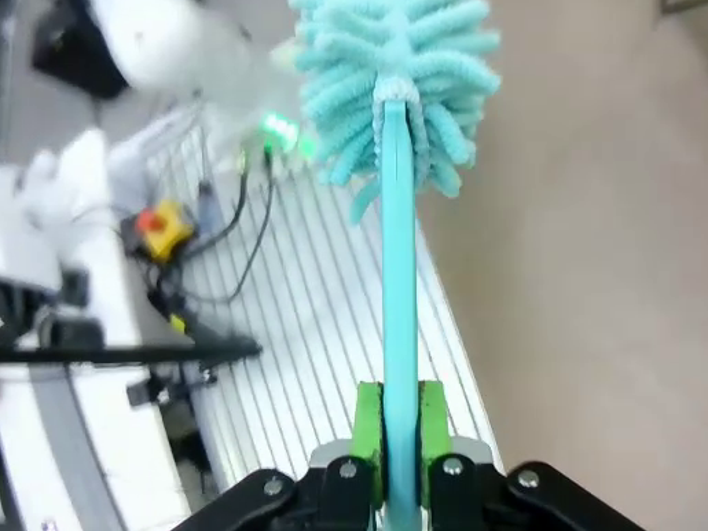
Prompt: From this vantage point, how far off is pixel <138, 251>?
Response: 85.3cm

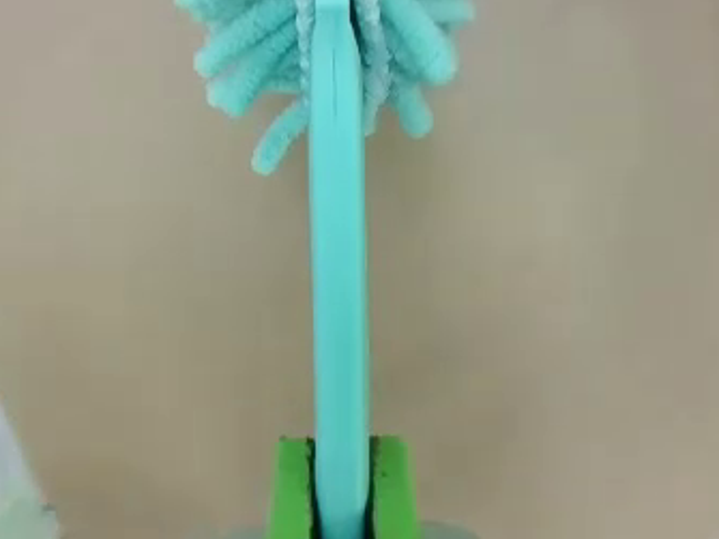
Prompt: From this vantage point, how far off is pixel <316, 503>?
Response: 12.9cm

